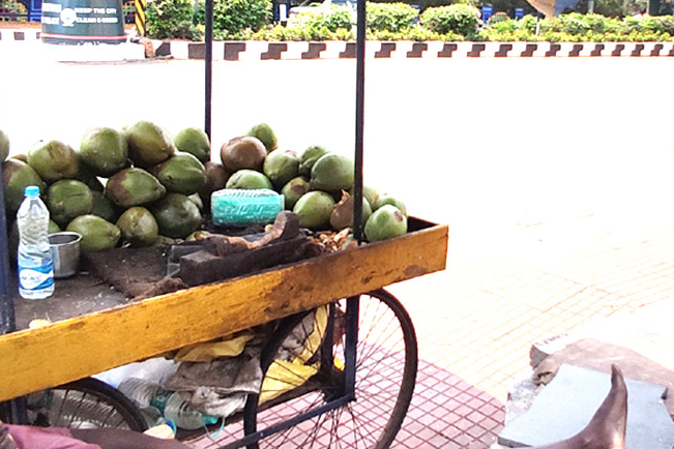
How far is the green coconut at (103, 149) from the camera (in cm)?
296.3
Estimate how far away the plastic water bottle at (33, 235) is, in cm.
252.5
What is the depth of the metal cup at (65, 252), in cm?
272.9
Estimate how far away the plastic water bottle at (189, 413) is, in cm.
277.3
